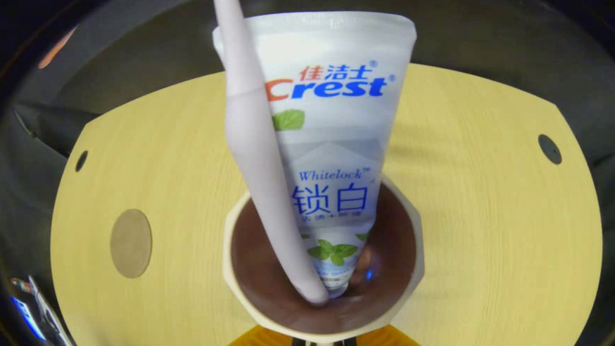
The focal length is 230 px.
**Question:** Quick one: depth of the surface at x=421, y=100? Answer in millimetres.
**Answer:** approx. 277 millimetres

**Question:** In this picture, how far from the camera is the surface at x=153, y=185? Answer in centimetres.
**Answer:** approx. 26.1 centimetres

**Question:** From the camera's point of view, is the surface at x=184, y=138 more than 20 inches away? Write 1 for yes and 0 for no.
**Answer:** 0

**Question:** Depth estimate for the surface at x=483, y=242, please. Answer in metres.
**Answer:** approx. 0.182 metres

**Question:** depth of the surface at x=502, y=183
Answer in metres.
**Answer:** approx. 0.210 metres

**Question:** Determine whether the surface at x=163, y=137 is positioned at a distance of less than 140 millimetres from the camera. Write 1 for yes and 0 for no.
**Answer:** 0

